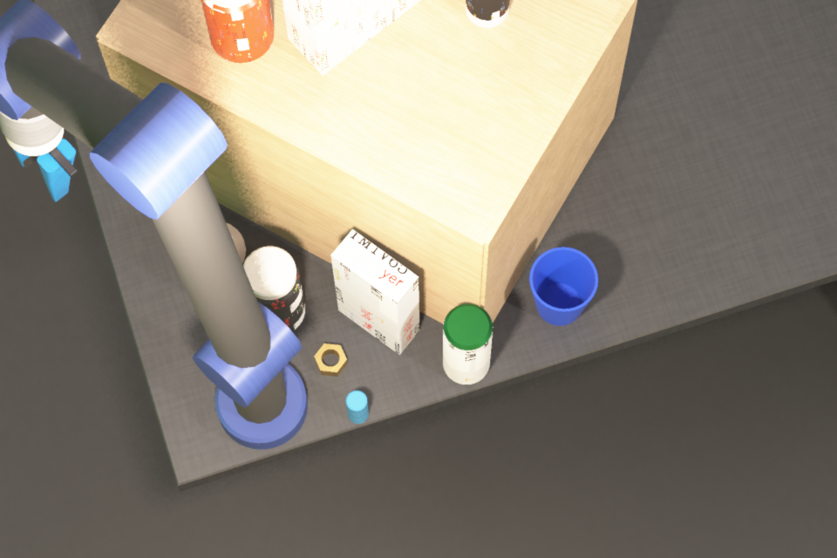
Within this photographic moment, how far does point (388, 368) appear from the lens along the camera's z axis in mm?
2277

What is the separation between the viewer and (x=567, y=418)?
10.189 ft

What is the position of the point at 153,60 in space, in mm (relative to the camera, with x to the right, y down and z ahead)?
(-273, -224, 2068)

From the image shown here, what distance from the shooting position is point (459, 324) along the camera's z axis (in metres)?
2.15

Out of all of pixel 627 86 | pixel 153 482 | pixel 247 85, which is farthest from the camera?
pixel 153 482

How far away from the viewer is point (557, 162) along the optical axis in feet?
7.05

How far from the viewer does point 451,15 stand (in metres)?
2.08

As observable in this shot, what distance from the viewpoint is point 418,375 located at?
7.459 ft

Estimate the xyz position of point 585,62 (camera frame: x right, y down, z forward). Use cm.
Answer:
(17.1, -22.2, 206.3)

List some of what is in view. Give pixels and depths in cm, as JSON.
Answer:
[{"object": "jar", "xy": [276, 283], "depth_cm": 217.0}, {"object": "nut", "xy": [327, 350], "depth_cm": 227.1}]

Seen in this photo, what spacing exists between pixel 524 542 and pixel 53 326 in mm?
811

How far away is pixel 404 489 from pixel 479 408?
0.17m

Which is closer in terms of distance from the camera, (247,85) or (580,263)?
(247,85)

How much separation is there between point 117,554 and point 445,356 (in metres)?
1.01

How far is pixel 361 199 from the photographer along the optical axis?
2069mm

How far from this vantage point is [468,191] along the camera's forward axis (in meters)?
2.02

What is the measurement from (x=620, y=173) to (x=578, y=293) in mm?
161

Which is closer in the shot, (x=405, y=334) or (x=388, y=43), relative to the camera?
(x=388, y=43)
